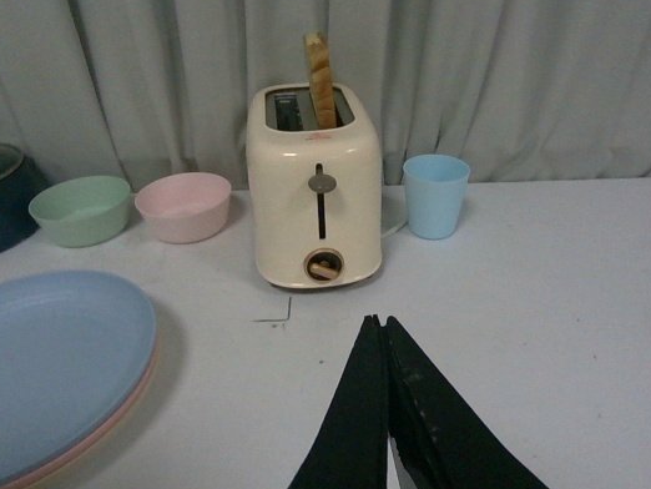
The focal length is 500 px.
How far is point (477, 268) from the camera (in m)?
0.545
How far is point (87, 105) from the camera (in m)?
0.626
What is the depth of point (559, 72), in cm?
61.1
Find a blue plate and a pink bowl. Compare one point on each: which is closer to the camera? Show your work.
Blue plate: at (29, 361), depth: about 43.7 cm
Pink bowl: at (185, 205), depth: about 66.4 cm
Compare the depths: 43.7 < 66.4
Closer: blue plate
